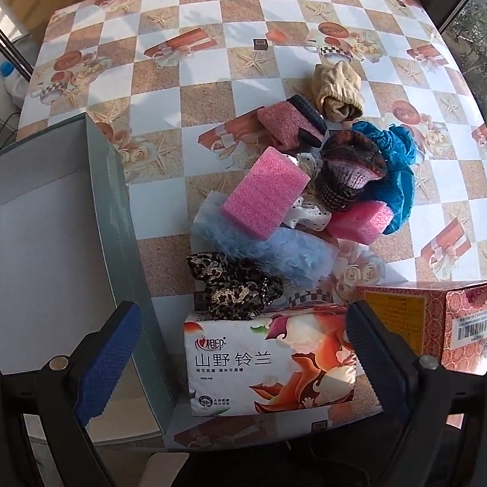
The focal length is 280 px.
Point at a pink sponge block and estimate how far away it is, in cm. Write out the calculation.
Pixel: (258, 204)
Endpoints: (241, 227), (291, 161)
Span in pixels = √((291 - 241)² + (227 - 161)²) = 83 px
Real span ≈ 7.1 cm
Depth = focal length × real span / span in pixels = 280 × 7.1 / 83 = 24.0 cm
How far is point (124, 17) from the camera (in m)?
0.336
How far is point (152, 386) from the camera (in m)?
0.195
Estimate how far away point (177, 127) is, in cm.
31.2
